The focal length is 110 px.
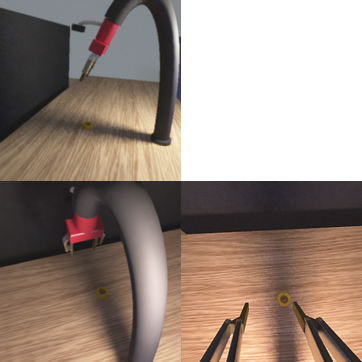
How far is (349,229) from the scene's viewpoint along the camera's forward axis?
0.548m

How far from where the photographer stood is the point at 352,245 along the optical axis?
0.534 meters

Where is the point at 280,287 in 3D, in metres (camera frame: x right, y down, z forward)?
(0.036, 0.069, 0.453)

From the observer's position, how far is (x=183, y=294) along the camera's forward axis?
39.5cm

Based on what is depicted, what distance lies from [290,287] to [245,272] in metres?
0.200

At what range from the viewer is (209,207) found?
0.552 m

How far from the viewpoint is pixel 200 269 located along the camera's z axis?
16.60 inches

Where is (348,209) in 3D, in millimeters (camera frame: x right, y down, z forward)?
(482, -398, 724)

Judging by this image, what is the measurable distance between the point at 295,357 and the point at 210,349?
43.6cm

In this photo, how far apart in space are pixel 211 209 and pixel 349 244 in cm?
73.9

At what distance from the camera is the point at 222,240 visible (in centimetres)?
45.6

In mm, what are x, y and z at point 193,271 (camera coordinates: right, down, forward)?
(-329, -1, 417)

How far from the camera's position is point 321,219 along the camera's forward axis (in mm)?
801

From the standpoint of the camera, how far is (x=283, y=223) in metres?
0.787

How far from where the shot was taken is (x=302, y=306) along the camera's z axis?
451 mm
